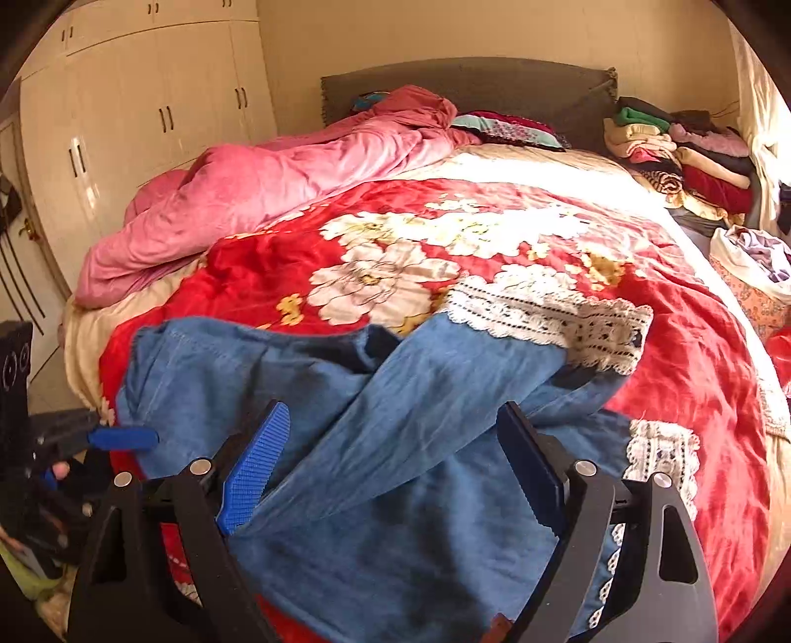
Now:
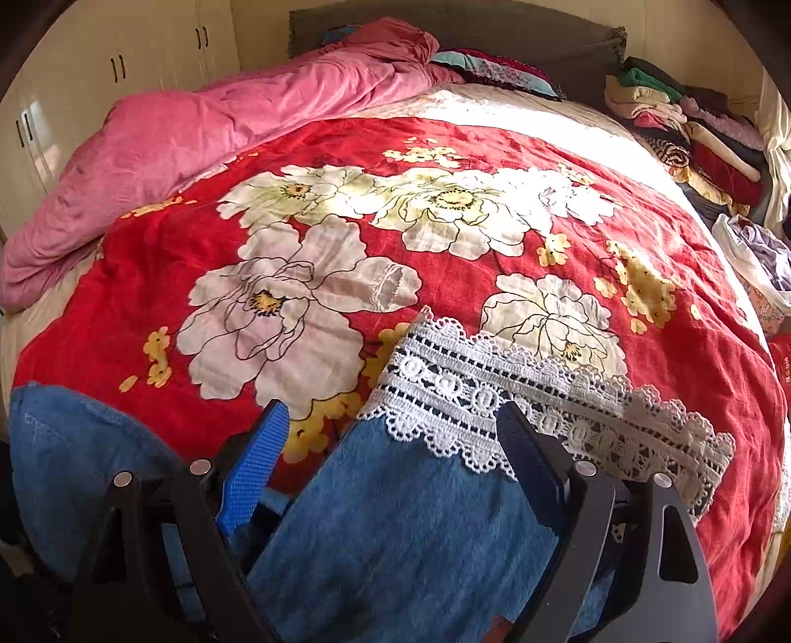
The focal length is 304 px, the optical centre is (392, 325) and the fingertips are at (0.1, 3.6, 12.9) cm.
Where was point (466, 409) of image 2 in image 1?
[488, 312]
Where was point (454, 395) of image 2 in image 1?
[482, 306]
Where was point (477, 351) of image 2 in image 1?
[492, 289]
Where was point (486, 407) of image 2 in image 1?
[498, 311]
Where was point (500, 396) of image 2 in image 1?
[506, 309]
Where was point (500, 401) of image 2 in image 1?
[506, 310]
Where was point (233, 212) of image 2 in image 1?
[333, 236]
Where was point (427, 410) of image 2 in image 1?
[469, 312]
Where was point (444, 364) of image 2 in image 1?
[475, 295]
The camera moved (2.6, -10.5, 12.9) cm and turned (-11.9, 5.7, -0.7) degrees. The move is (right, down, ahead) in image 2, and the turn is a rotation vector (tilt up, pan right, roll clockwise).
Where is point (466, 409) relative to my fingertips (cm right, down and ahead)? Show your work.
Match in image 1: (488, 312)
Lens distortion: small
Corrected for the turn = (488, 312) rotated by (11.9, -5.7, 0.7) degrees = (458, 249)
Parallax in y = 249 - 409 = -160 px
Pixels from centre = 249 - 325 = -76 px
Depth = (focal length × move down - pixels from centre × move ahead) / parallax = (304 × (-10.5) - (-76) × 12.9) / (-160) = (-3192 - (-980.4)) / (-160) = -2211.6 / (-160) = 13.8 cm
Right of the camera ≈ 3.5 cm
Down from the camera ≈ 4.0 cm
From the fingertips = (right, down, depth) - fingertips = (3.5, 4.0, 13.8) - (0.1, 3.6, 12.9) = (3.4, 0.4, 0.9) cm
Would closing now pinch that exact spot? maybe
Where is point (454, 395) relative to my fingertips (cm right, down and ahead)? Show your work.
Match in image 1: (482, 306)
Lens distortion: small
Corrected for the turn = (482, 306) rotated by (11.9, -5.7, 0.7) degrees = (453, 243)
Parallax in y = 243 - 395 = -152 px
Pixels from centre = 243 - 325 = -82 px
Depth = (focal length × move down - pixels from centre × move ahead) / parallax = (304 × (-10.5) - (-82) × 12.9) / (-152) = (-3192 - (-1057.8)) / (-152) = -2134.2 / (-152) = 14.0 cm
Right of the camera = (x - centre x) × depth / focal length = (454 - 392) × 14.0 / 304 = 2.9 cm
Down from the camera = (y - centre y) × depth / focal length = (395 - 325) × 14.0 / 304 = 3.2 cm
From the fingertips = (right, down, depth) - fingertips = (2.9, 3.2, 14.0) - (0.1, 3.6, 12.9) = (2.8, -0.4, 1.1) cm
Would closing now pinch that exact spot? maybe
